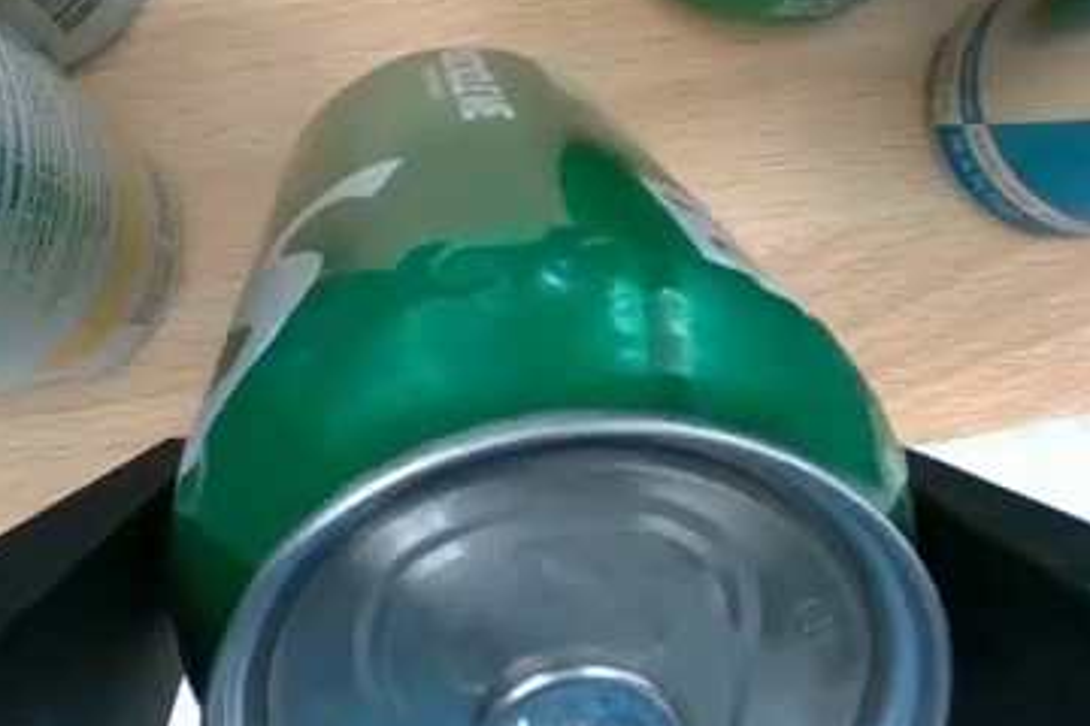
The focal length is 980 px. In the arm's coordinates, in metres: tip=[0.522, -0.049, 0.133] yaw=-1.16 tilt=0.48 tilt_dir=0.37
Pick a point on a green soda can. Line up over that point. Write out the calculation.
Green soda can: pixel (558, 603)
Spot straight below the gripper: (503, 493)
Error right in the picture ≈ 0.000 m
Error up in the picture ≈ -0.007 m
Picture right, in the arm's axes = (cos(yaw), sin(yaw)) = (cos(-1.16), sin(-1.16)) = (0.399, -0.917)
Picture up, in the arm's axes = (-sin(yaw), cos(yaw)) = (0.917, 0.399)
Move = error right × picture right + error up × picture up = 0.000 × (0.399, -0.917) + (-0.007) × (0.917, 0.399) = (-0.006, -0.003) m
Target = tip + move = (0.522, -0.049) + (-0.006, -0.003) = (0.516, -0.052) m
Distance to move = √((-0.006)² + (-0.003)²) = 0.007 m
Lined up before moving (within 0.02 m)? 0.007 < 0.02, so yes
